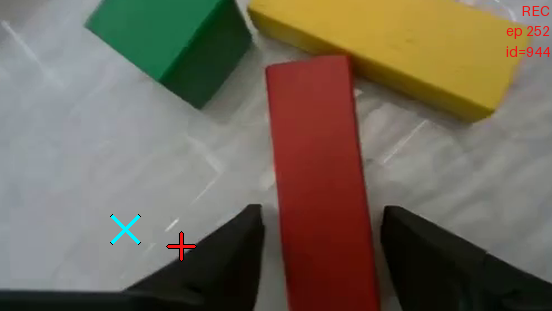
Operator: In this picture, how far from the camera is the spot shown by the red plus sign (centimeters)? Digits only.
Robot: 11.4
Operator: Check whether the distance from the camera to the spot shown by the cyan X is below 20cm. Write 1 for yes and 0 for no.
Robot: 1
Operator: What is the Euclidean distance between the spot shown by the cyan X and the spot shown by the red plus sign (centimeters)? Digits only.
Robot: 2.0
